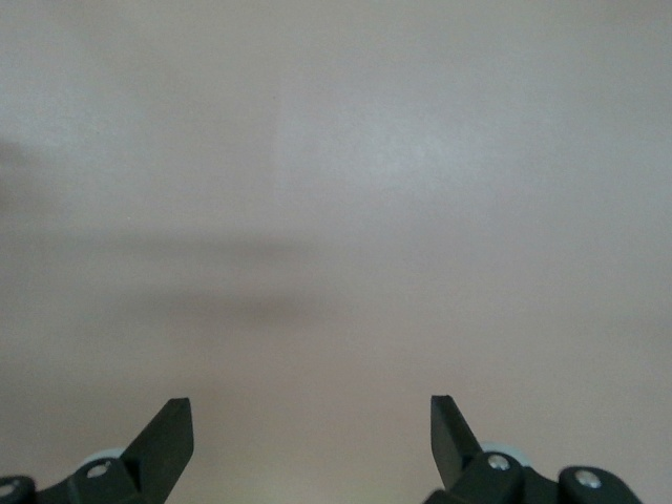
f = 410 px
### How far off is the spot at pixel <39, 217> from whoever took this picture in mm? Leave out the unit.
568

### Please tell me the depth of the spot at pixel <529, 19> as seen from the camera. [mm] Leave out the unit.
544

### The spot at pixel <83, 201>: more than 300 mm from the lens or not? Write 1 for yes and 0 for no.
1

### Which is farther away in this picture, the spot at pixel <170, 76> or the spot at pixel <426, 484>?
spot at pixel <426, 484>

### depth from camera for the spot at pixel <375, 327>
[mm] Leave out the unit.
608

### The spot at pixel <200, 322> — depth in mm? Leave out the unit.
596

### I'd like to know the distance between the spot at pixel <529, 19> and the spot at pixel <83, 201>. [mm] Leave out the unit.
664

